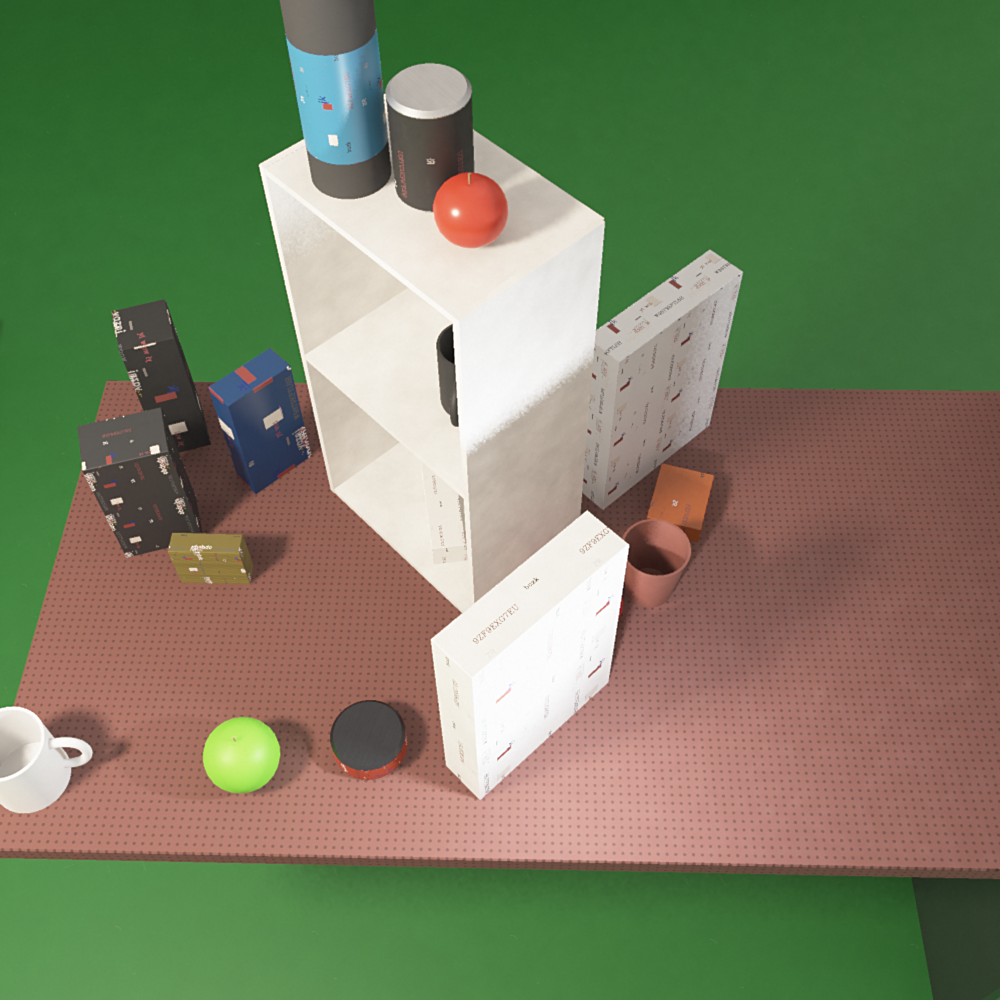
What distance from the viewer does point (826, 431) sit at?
5.210 feet

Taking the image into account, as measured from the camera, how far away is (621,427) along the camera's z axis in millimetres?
1394

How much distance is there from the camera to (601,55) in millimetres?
3357

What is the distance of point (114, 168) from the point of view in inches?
121.63

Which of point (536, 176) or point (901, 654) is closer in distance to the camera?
point (536, 176)

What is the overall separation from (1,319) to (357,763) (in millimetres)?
1953

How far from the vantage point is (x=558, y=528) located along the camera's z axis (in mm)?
1417

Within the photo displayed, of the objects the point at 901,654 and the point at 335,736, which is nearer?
the point at 335,736

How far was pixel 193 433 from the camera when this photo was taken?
1555 millimetres

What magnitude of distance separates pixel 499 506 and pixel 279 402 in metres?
0.357

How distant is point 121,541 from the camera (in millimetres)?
1451

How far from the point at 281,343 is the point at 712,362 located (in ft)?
4.894

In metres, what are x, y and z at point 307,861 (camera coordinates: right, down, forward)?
(-0.211, 0.395, 1.273)

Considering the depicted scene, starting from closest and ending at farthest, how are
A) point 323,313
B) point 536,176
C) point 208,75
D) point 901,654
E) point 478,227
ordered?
point 478,227, point 536,176, point 323,313, point 901,654, point 208,75

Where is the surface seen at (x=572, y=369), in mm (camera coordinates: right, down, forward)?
(74, -133, 1187)

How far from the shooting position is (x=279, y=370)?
4.649 feet

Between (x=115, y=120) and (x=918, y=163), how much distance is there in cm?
217.3

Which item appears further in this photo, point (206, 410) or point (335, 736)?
point (206, 410)

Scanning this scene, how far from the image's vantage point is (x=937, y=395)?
1623 millimetres

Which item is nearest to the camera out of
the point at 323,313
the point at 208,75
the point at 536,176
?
the point at 536,176

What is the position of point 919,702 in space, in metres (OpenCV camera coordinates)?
(0.489, 0.236, 1.356)

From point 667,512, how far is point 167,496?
2.030ft

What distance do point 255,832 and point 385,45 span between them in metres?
2.711
